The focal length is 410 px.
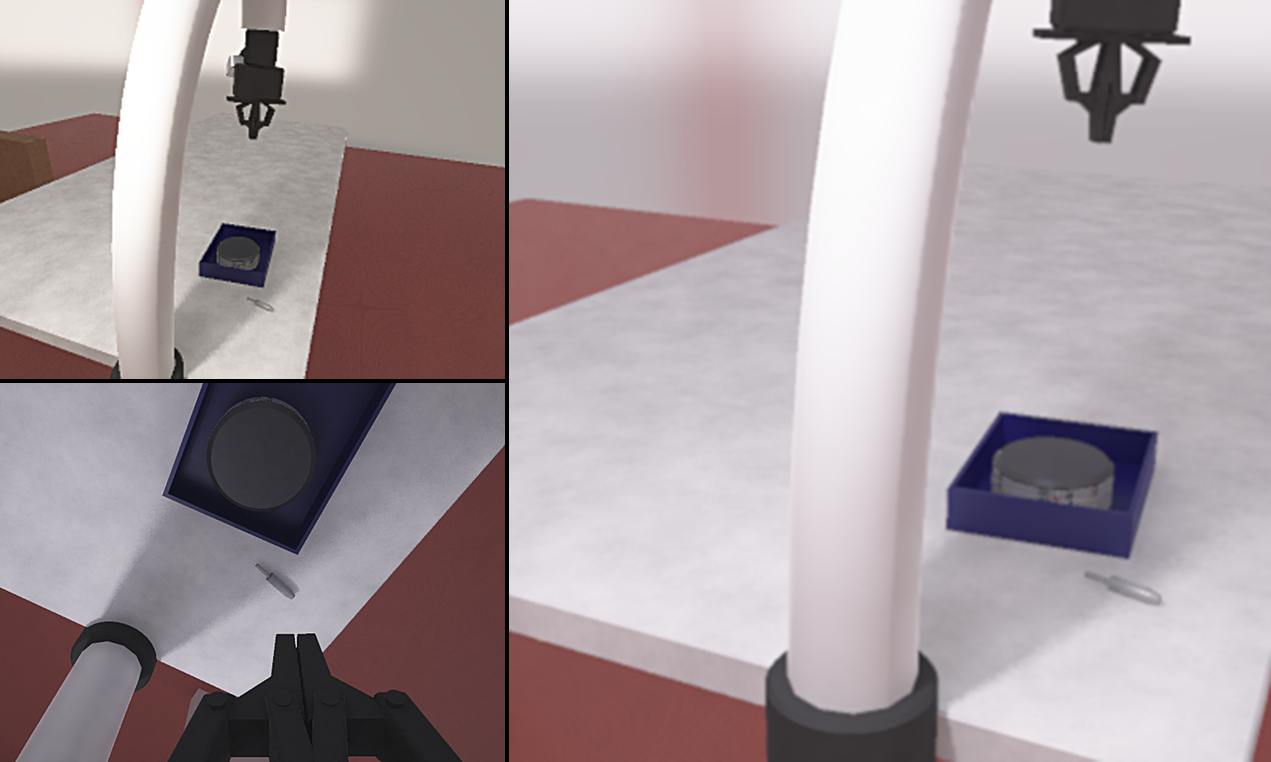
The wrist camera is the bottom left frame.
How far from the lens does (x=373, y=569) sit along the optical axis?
402mm

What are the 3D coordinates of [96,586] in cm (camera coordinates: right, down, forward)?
(-16.1, 1.4, 42.5)

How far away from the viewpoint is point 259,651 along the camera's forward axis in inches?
17.99

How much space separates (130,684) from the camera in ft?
1.363

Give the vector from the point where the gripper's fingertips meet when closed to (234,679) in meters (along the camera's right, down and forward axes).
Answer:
(-0.033, 0.100, 0.354)

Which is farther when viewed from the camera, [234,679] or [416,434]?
[234,679]

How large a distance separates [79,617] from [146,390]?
0.247m

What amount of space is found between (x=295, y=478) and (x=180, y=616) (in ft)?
0.655

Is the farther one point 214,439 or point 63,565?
point 63,565

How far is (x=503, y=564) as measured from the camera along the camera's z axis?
1.381m

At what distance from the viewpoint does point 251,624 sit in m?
0.440

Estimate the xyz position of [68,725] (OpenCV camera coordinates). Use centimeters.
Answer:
(-14.8, 12.3, 33.5)

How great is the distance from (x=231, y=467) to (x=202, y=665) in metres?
0.243

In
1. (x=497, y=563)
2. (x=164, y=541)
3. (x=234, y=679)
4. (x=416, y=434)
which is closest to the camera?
(x=416, y=434)

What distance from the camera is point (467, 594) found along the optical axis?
1.444m

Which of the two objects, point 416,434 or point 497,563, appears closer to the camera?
point 416,434

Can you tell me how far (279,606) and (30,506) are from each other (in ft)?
0.843

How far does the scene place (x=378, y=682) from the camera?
1.654 m

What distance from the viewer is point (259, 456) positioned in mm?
317

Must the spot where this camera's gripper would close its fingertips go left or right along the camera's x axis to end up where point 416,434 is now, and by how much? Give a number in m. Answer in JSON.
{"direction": "right", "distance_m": 0.122}

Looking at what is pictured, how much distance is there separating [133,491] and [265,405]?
0.147 meters

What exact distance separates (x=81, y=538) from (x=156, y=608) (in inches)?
4.04

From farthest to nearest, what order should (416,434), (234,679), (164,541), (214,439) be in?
(234,679)
(164,541)
(416,434)
(214,439)

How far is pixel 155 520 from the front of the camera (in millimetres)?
388

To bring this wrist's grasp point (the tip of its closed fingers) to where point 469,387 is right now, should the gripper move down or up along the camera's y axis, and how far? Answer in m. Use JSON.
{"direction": "up", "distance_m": 0.167}

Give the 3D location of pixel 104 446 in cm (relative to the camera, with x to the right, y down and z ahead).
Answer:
(-12.7, -10.9, 35.6)

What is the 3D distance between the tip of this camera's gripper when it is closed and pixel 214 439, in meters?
0.229
